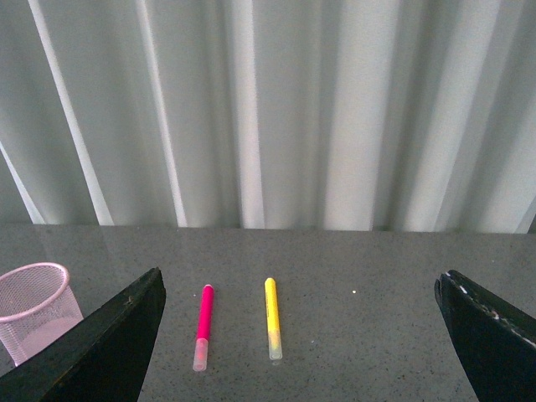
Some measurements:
Q: how far is the pink pen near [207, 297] off the gripper line vertically in the hand cam
(1) down 28 cm
(2) up 28 cm
A: (1)
Q: Tell me the horizontal and vertical moves to align the end effector with the cup.
(1) right 24 cm, then down 19 cm
(2) left 24 cm, then up 19 cm
(3) right 24 cm, then up 19 cm
(4) left 24 cm, then down 19 cm
A: (4)
Q: Should the TCP slide left or right to align with the pink pen?
(1) right
(2) left
A: (2)
